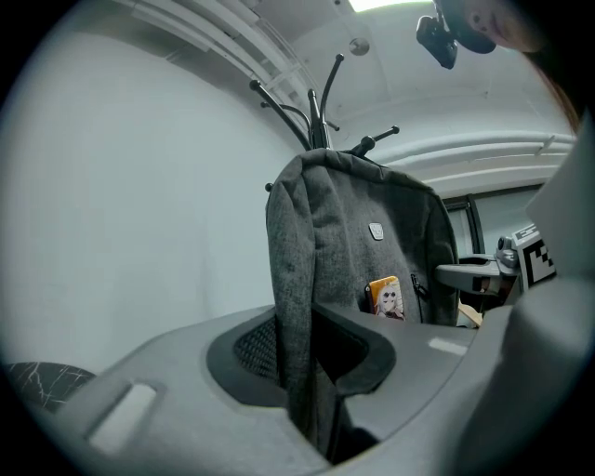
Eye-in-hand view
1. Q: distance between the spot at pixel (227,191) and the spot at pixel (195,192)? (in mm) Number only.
213
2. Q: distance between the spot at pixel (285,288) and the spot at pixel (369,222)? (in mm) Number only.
128
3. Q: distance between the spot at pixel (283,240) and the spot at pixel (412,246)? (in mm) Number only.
194
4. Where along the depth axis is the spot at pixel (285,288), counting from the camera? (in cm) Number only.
9.6
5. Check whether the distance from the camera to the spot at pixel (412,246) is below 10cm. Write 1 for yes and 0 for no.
0
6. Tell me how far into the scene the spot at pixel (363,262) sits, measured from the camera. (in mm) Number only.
142
